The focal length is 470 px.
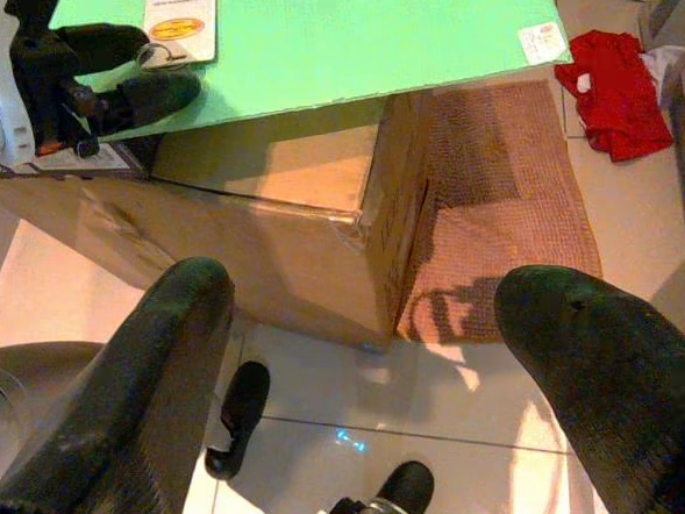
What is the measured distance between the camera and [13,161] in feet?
0.73

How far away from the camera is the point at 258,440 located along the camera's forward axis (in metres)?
0.71

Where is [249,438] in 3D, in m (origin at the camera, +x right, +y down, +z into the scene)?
(-0.142, 0.277, 0.707)

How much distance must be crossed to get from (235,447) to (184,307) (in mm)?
675

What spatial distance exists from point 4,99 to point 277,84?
141mm

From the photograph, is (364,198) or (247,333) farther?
(247,333)

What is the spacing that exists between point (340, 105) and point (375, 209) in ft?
0.26

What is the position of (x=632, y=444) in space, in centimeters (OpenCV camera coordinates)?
(4.2, 2.7, 6.7)

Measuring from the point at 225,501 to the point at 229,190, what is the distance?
21.82 inches

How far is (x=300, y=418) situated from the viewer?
71.6 centimetres

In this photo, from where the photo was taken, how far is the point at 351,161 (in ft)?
1.03

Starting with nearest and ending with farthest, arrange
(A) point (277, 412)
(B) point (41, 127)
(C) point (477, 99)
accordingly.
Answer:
(B) point (41, 127)
(A) point (277, 412)
(C) point (477, 99)

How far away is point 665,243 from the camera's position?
73.0cm

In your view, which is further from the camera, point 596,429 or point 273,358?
point 273,358

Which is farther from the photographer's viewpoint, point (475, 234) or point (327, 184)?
point (475, 234)

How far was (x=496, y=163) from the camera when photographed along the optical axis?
0.81 metres

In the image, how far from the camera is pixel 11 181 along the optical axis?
0.40 m

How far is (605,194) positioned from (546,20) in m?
0.59

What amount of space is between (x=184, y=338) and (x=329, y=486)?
0.68m

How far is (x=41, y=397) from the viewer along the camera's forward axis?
28.9cm

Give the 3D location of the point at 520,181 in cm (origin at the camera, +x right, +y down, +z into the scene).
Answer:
(30.2, -12.7, 79.3)

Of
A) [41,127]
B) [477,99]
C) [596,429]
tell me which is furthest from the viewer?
[477,99]

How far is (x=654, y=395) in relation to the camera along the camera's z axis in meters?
0.06
